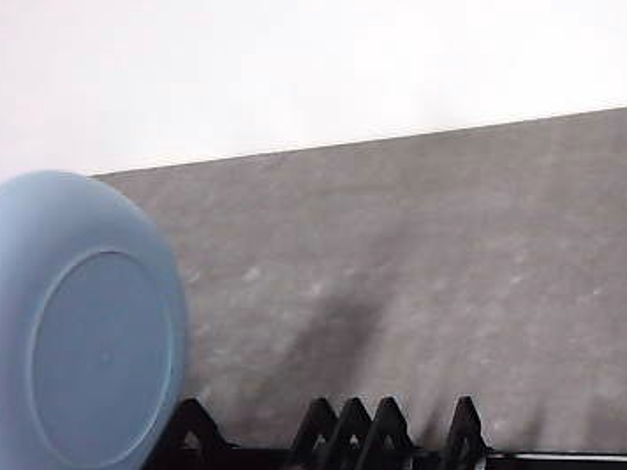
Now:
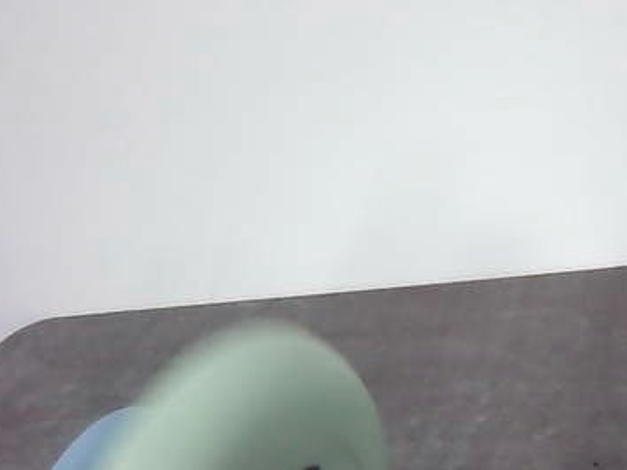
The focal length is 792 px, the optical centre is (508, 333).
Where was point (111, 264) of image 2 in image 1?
[110, 118]
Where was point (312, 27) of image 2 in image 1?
out of view
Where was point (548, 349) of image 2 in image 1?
[594, 198]
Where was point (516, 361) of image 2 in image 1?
[557, 213]
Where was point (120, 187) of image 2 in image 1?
[106, 25]
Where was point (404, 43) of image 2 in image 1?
out of view
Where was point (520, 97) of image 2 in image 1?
out of view
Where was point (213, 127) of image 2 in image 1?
out of view
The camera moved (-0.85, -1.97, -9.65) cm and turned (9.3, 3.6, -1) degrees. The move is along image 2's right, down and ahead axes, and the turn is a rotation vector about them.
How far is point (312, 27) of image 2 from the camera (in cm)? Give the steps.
In image 1: out of view, so can't triangulate
Estimated depth: about 78.0 cm
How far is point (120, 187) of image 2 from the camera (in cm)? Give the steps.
In image 1: (106, 25)
Lens distortion: small
With the camera's turn undone = (106, 25) rotated by (-9.3, -3.6, 1) degrees = (67, 151)
Parallax in x = 67 - 120 = -53 px
Pixels from centre = 67 - 508 = -441 px
Depth = (focal length * move right - pixels from centre * move ahead) / parallax = (792 * (-0.85) - (-441) * (-9.65)) / (-53) = (-673.2 - 4255.65) / (-53) = -4928.85 / (-53) = 93.0 cm
